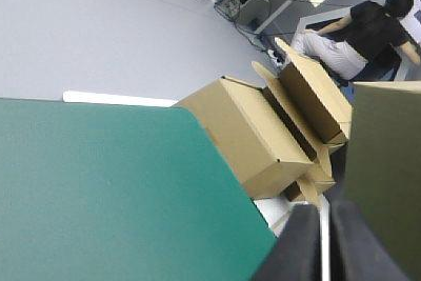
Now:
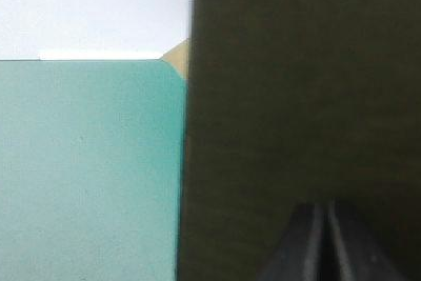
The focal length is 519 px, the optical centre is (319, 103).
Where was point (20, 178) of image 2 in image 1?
[51, 219]
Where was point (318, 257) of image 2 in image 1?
on the gripper
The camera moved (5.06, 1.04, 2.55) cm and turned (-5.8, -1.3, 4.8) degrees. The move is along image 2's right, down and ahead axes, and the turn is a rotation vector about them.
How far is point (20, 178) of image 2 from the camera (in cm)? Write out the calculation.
Match in image 1: (51, 219)
Lens distortion: too large to triangulate
Estimated depth: about 56.2 cm
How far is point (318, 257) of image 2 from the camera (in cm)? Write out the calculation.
Match in image 1: it moves with the camera, so can't triangulate
Estimated depth: about 9.2 cm
